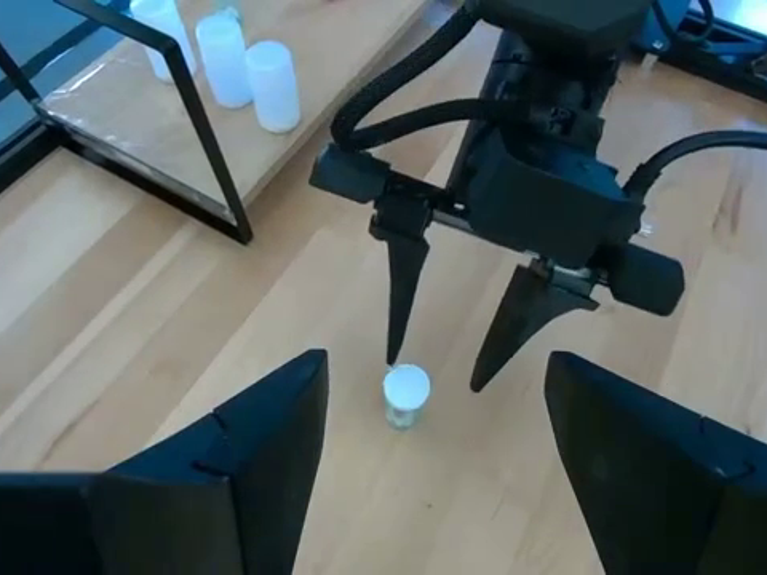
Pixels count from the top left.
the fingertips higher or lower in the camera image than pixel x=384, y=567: Higher.
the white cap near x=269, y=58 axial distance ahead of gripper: 30 cm.
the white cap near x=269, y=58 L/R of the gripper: Left.
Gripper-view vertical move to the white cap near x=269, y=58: Up.
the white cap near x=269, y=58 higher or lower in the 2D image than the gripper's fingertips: Higher.
